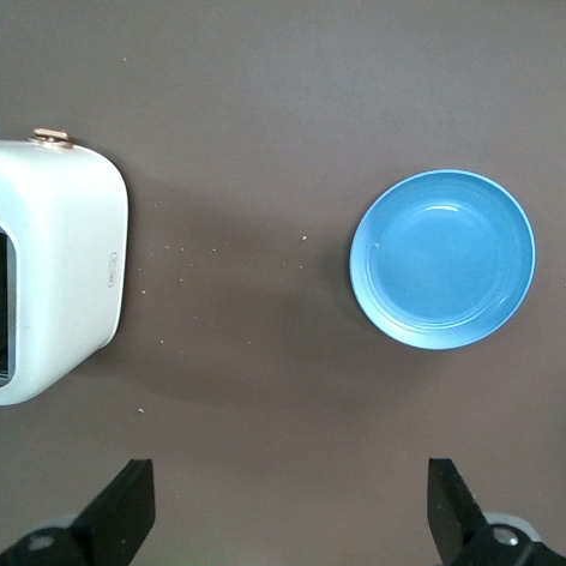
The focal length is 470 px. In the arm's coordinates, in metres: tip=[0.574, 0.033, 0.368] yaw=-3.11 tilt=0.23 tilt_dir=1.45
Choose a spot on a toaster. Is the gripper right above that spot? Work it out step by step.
Toaster: at (34, 210)
Spot straight below the gripper: (323, 243)
Offset right in the picture ≈ -0.219 m
Offset up in the picture ≈ 0.065 m
Picture right, in the arm's axes = (cos(yaw), sin(yaw)) = (cos(-3.11), sin(-3.11)) = (-1.000, -0.032)
Picture up, in the arm's axes = (-sin(yaw), cos(yaw)) = (0.032, -1.000)
Move = offset right · picture right + offset up · picture up = -0.219 · (-1.000, -0.032) + 0.065 · (0.032, -1.000) = (0.221, -0.058) m
Goal = tip + move = (0.574, 0.033) + (0.221, -0.058) = (0.795, -0.025) m
Distance to move = √(0.221² + (-0.058)²) = 0.228 m
Lined up (within 0.02 m)? 0.228 ≥ 0.02, so no
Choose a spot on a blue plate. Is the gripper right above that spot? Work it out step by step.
Blue plate: at (444, 252)
Spot straight below the gripper: (323, 243)
Offset right in the picture ≈ 0.134 m
Offset up in the picture ≈ -0.011 m
Picture right, in the arm's axes = (cos(yaw), sin(yaw)) = (cos(-3.11), sin(-3.11)) = (-1.000, -0.032)
Picture up, in the arm's axes = (-sin(yaw), cos(yaw)) = (0.032, -1.000)
Move = offset right · picture right + offset up · picture up = 0.134 · (-1.000, -0.032) + (-0.011) · (0.032, -1.000) = (-0.134, 0.007) m
Goal = tip + move = (0.574, 0.033) + (-0.134, 0.007) = (0.440, 0.040) m
Distance to move = √((-0.134)² + 0.007²) = 0.134 m
Lined up (within 0.02 m)? 0.134 ≥ 0.02, so no
